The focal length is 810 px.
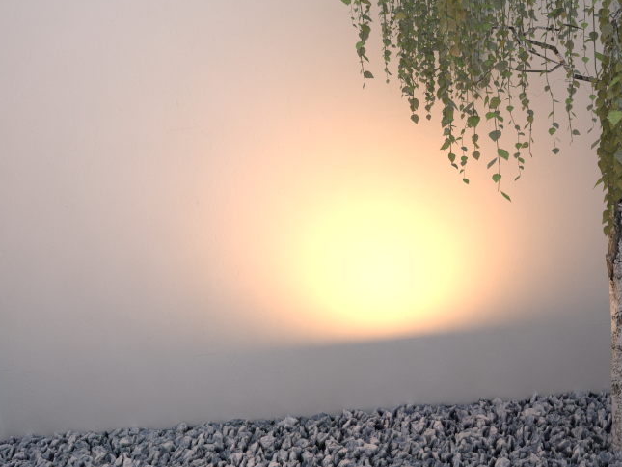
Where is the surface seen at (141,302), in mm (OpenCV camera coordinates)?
(-626, 268, 3354)

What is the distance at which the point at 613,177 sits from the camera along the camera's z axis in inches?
68.2

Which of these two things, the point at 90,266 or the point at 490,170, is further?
the point at 90,266

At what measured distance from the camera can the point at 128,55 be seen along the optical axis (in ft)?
10.6

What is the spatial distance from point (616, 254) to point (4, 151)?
2.29m

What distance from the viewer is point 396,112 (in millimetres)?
3072

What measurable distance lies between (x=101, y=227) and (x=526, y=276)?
1630mm

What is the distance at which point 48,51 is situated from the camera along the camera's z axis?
129 inches

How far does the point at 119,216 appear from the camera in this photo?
131 inches

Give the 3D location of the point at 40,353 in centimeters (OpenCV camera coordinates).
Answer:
(-101, 47, 345)

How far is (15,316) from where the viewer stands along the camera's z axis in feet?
11.3

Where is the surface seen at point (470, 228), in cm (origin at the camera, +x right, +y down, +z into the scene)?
(61, -2, 309)

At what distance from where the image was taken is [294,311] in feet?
10.7

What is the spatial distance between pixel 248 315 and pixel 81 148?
2.87ft

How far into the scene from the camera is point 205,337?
3.33m

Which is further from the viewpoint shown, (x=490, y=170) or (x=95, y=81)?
(x=95, y=81)

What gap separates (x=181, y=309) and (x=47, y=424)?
2.32ft

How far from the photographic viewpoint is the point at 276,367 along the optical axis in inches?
130

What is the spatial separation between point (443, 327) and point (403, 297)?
198mm

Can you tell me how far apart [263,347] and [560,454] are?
1.27 m
